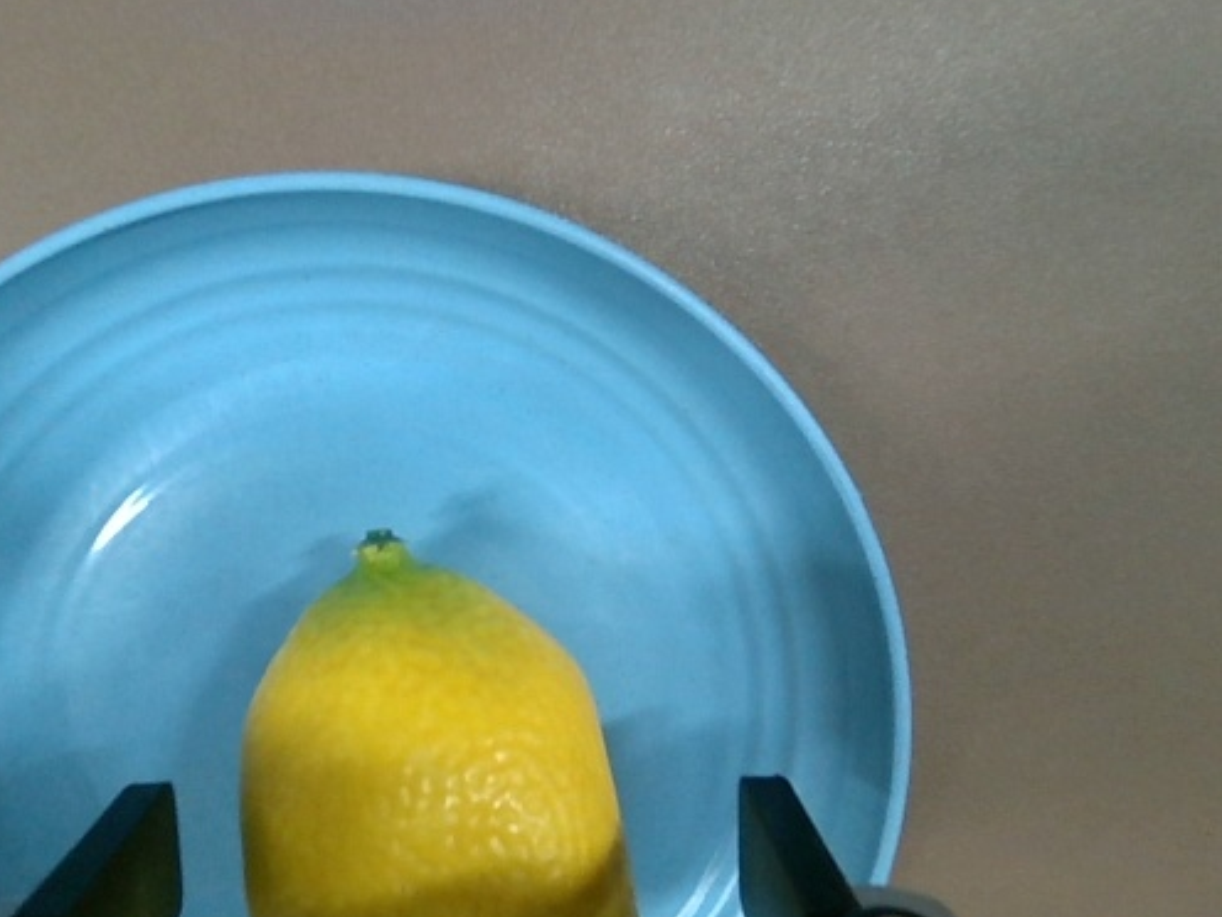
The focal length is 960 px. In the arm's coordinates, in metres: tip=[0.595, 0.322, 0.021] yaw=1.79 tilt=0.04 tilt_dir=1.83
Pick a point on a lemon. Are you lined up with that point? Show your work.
Lemon: at (432, 812)
Spot straight below the gripper: (460, 792)
Error right in the picture ≈ -0.004 m
Error up in the picture ≈ 0.016 m, after correcting for the viewing angle (in raw pixels, the point is below the landing spot)
Picture right, in the arm's axes = (cos(yaw), sin(yaw)) = (cos(1.79), sin(1.79)) = (-0.217, 0.976)
Picture up, in the arm's axes = (-sin(yaw), cos(yaw)) = (-0.976, -0.217)
Move = error right × picture right + error up × picture up = -0.004 × (-0.217, 0.976) + 0.016 × (-0.976, -0.217) = (-0.015, -0.007) m
Target = tip + move = (0.595, 0.322) + (-0.015, -0.007) = (0.580, 0.315) m
Distance to move = √((-0.015)² + (-0.007)²) = 0.017 m
Lined up (within 0.02 m)? 0.017 < 0.02, so yes
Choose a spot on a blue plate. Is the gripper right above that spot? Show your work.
Blue plate: at (222, 442)
Spot straight below the gripper: (460, 792)
Error right in the picture ≈ -0.041 m
Error up in the picture ≈ 0.059 m
Picture right, in the arm's axes = (cos(yaw), sin(yaw)) = (cos(1.79), sin(1.79)) = (-0.217, 0.976)
Picture up, in the arm's axes = (-sin(yaw), cos(yaw)) = (-0.976, -0.217)
Move = error right × picture right + error up × picture up = -0.041 × (-0.217, 0.976) + 0.059 × (-0.976, -0.217) = (-0.049, -0.053) m
Target = tip + move = (0.595, 0.322) + (-0.049, -0.053) = (0.546, 0.269) m
Distance to move = √((-0.049)² + (-0.053)²) = 0.072 m
Lined up (within 0.02 m)? 0.072 ≥ 0.02, so no
